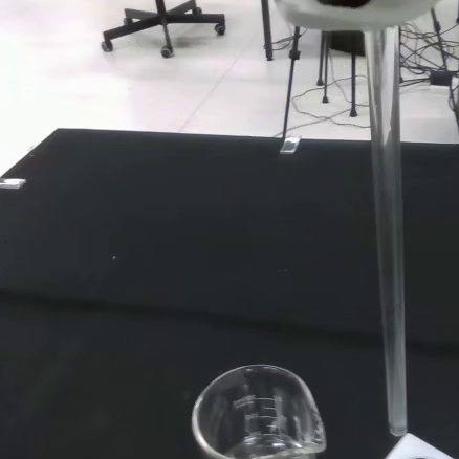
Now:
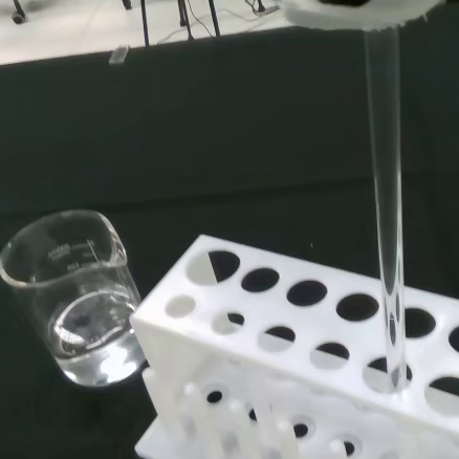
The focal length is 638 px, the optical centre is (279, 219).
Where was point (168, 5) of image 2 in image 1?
[309, 62]
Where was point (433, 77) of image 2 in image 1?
out of view
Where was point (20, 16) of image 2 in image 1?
[168, 50]
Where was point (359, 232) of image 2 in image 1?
out of view
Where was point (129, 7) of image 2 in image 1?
[270, 59]
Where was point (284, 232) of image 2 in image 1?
out of view
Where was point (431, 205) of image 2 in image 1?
out of view
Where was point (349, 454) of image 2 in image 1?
out of view
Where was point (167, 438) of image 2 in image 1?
out of view
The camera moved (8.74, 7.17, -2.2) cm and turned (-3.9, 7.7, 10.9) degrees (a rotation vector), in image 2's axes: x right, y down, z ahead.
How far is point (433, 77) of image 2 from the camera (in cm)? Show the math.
Same point in image 1: out of view, so can't triangulate
Depth ≈ 67.1 cm
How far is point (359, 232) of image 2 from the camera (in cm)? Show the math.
Same point in image 1: out of view, so can't triangulate
Depth ≈ 50.1 cm
